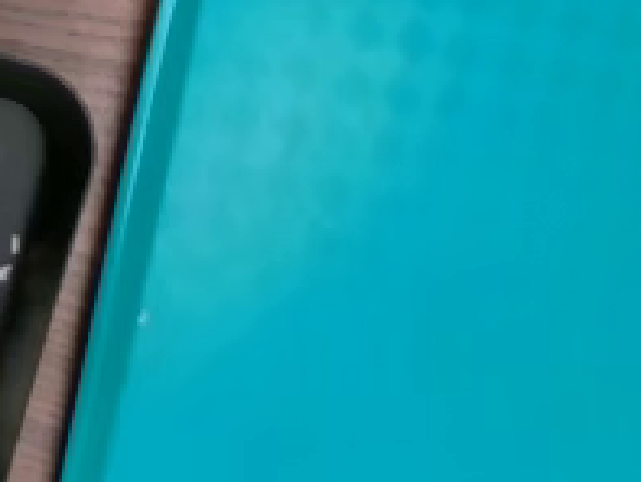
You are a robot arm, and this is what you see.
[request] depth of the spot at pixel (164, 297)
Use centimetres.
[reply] 35.4 cm
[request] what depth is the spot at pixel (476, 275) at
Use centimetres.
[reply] 39.2 cm
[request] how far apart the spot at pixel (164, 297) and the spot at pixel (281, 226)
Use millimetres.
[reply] 47 mm
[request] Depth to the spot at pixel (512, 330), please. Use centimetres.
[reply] 39.9 cm
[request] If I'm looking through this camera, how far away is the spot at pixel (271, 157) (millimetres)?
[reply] 363 mm
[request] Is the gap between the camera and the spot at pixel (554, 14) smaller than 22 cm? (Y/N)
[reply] N
